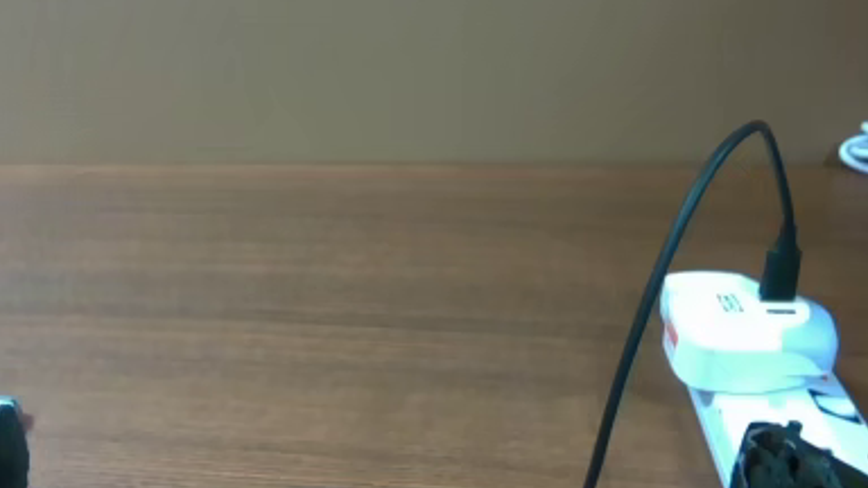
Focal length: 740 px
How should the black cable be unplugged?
Grip the connector and pull straight out, not by the cord.

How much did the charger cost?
Can't tell from the photo.

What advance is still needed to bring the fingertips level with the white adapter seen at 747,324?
Roughly 0.201 m.

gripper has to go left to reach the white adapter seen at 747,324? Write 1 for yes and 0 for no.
0

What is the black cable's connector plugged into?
The black cable's connector is plugged into the top of the white adapter.

